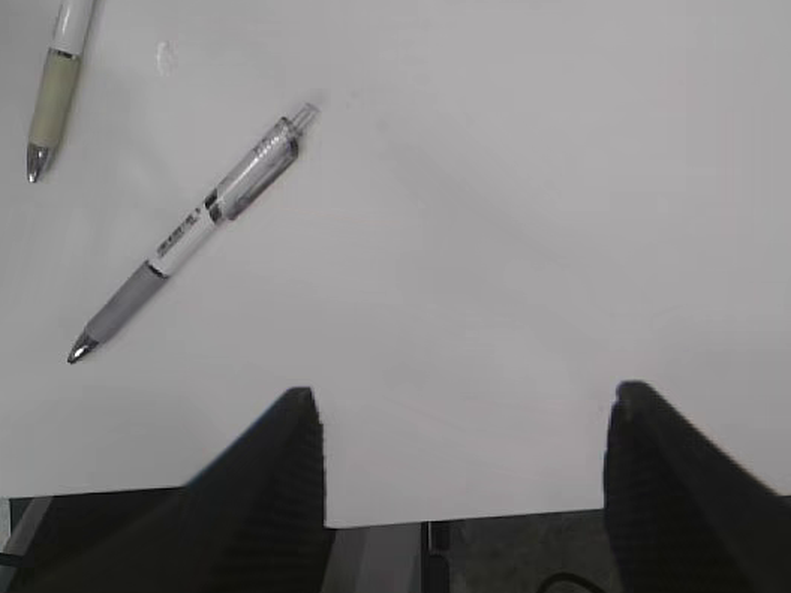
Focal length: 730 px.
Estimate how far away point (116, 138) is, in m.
0.32
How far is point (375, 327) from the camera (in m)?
0.33
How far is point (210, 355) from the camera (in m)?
0.33
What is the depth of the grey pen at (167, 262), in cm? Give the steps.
Actual span ≈ 15.1 cm
Edge pixels: (71, 363), (317, 108)
Apparent span = √((317 − 71)² + (363 − 108)²) = 354 px
Depth = focal length × actual span / apparent span = 730 × 15.1 / 354 = 31.1 cm
